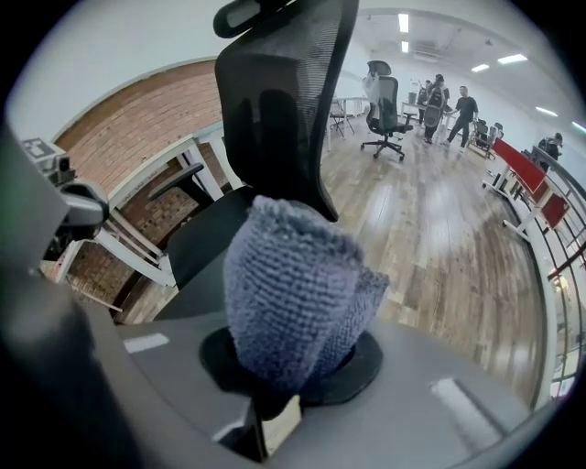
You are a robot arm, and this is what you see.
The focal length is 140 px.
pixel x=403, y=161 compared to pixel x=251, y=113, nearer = pixel x=251, y=113
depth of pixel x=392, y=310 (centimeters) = 58
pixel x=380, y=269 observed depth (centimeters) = 74
